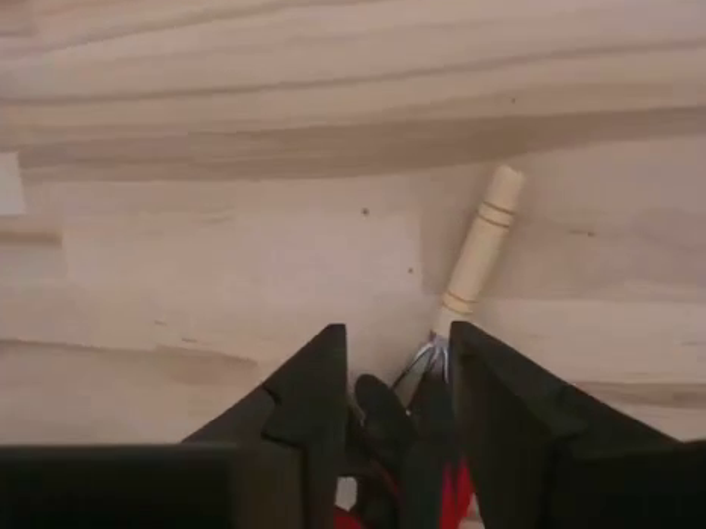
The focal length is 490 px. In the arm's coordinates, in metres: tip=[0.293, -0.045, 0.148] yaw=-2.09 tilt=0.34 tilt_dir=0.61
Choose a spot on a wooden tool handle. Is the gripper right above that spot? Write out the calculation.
Wooden tool handle: at (497, 209)
Spot straight below the gripper: (465, 231)
Offset right in the image ≈ 0.016 m
Offset up in the image ≈ 0.014 m
Image right, in the arm's axes = (cos(yaw), sin(yaw)) = (cos(-2.09), sin(-2.09)) = (-0.496, -0.868)
Image up, in the arm's axes = (-sin(yaw), cos(yaw)) = (0.868, -0.496)
Move = offset right · image right + offset up · image up = 0.016 · (-0.496, -0.868) + 0.014 · (0.868, -0.496) = (0.004, -0.021) m
New position = tip + move = (0.293, -0.045) + (0.004, -0.021) = (0.297, -0.066) m
Distance to move = √(0.004² + (-0.021)²) = 0.021 m
Lined up (within 0.02 m)? 0.021 ≥ 0.02, so no
